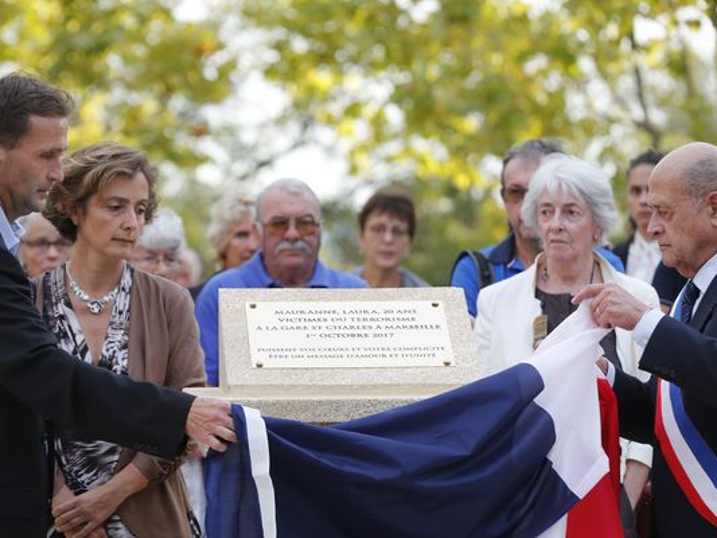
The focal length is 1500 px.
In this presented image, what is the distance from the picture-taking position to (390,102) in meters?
16.2

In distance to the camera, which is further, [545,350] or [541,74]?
[541,74]

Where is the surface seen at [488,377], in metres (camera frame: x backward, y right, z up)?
(-5.76, 0.50, -0.42)

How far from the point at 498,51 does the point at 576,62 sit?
893 millimetres

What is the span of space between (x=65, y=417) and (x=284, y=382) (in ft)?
2.91

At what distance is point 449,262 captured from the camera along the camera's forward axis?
82.5ft

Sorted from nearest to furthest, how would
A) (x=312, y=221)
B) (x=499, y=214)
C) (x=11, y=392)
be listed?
(x=11, y=392) → (x=312, y=221) → (x=499, y=214)

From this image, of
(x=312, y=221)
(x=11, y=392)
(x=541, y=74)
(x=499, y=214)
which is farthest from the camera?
(x=499, y=214)

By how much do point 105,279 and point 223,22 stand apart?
13889mm

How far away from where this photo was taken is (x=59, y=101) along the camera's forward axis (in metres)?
5.61

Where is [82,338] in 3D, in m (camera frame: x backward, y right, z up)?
(-5.85, -1.08, -0.27)

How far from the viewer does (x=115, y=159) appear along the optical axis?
6056 mm

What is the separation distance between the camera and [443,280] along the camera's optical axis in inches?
950

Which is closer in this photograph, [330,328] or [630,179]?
[330,328]

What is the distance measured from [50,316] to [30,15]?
1322 cm

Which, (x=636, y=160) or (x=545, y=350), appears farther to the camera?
(x=636, y=160)

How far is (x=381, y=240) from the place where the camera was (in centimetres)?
976

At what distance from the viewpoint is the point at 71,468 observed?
228 inches

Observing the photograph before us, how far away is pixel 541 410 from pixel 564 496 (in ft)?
1.10

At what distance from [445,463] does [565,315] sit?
1600 millimetres

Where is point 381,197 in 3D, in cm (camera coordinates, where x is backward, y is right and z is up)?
(-991, 15, 48)

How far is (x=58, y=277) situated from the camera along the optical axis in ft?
19.8

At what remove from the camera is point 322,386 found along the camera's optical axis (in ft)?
19.0
